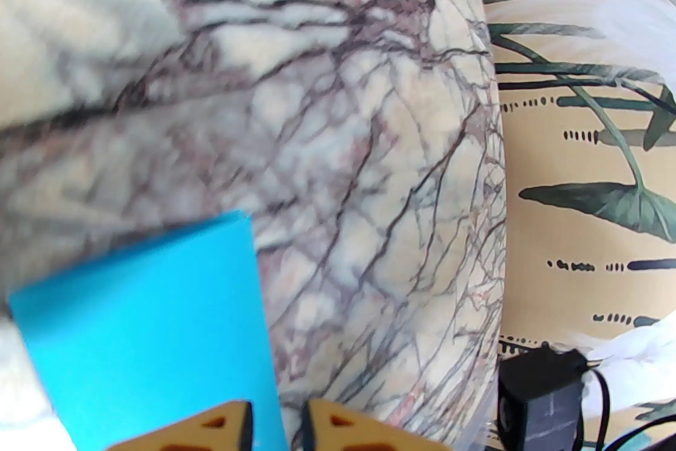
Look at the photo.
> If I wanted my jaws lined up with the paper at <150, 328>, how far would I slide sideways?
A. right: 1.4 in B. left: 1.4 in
B
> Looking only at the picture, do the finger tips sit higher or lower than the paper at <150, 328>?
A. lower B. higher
A
